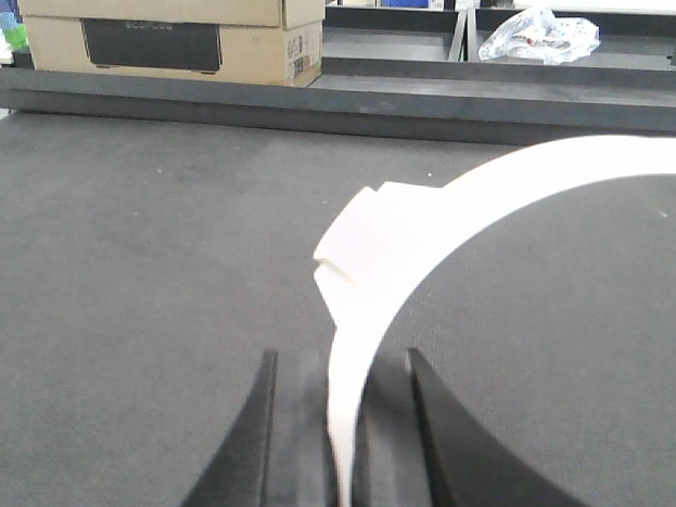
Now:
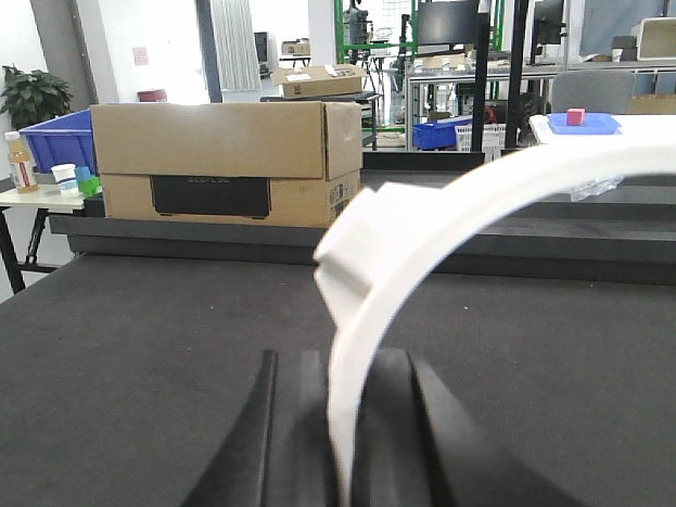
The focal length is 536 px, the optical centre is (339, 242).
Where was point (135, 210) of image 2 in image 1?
[67, 60]
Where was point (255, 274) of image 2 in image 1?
[207, 136]
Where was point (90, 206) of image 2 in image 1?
[20, 61]
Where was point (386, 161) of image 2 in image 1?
[352, 16]
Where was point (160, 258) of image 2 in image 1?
[100, 118]
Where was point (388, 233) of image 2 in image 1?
moved
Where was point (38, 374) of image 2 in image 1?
out of view
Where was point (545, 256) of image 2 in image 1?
[514, 121]
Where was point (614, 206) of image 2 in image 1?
[587, 71]
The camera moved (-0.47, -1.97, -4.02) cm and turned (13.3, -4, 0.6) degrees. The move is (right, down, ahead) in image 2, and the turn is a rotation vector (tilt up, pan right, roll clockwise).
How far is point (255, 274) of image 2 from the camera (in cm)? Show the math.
Match in image 1: (207, 136)
Lens distortion: small
Corrected for the turn = (207, 136) rotated by (-13.3, 4, -0.6) degrees = (248, 264)
Disparity in y = 264 − 274 = -10 px
Pixels from centre = 264 − 242 = 22 px
Depth = (focal length × move down − pixels from centre × move ahead) / disparity = (536 × (-1.97) − 22 × (-4.02)) / (-10) = (-1055.92 − (-88.44)) / (-10) = -967.48 / (-10) = 96.7 cm
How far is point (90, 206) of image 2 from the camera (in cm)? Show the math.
Match in image 1: (20, 61)
Lens distortion: small
Corrected for the turn = (20, 61) rotated by (-13.3, 4, -0.6) degrees = (81, 199)
Disparity in x = 81 − 90 = -9 px, too small to triangulate
Estimated depth ≈ 156.9 cm
